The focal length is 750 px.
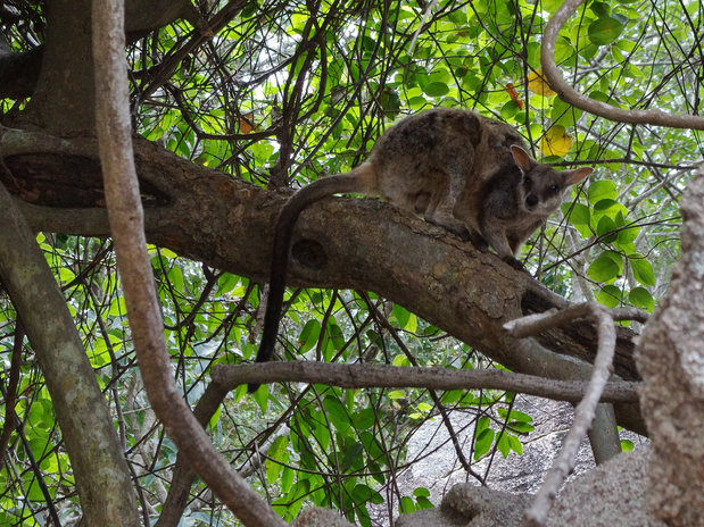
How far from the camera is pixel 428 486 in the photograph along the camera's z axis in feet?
22.8

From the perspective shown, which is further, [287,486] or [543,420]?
[543,420]

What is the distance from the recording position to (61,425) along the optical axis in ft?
7.33

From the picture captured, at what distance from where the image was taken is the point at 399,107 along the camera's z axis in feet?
15.4

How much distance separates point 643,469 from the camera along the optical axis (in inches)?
62.2

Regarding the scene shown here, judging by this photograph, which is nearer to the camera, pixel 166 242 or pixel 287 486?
pixel 166 242

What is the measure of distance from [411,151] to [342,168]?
1041 millimetres

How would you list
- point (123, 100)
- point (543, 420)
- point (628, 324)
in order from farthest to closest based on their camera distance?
point (543, 420), point (628, 324), point (123, 100)

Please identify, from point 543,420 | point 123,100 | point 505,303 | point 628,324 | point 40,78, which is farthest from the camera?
point 543,420

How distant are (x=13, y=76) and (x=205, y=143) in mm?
1365

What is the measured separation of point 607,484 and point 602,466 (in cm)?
12

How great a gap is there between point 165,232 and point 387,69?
154 cm

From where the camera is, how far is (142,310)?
1.40 meters

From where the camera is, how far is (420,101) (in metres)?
4.49

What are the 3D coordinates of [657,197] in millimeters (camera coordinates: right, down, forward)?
(3542, -770, 8651)

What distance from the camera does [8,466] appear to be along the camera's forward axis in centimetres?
389

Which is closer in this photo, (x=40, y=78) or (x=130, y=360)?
(x=40, y=78)

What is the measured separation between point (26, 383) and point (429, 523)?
381cm

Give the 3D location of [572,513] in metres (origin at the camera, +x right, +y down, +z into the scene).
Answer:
(0.46, 0.52, 1.55)

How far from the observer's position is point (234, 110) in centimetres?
432

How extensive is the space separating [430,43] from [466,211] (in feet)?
3.76

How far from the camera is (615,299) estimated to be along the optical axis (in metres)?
3.79

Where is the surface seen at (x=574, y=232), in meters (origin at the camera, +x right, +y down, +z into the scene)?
(2.14, -0.30, 7.19)
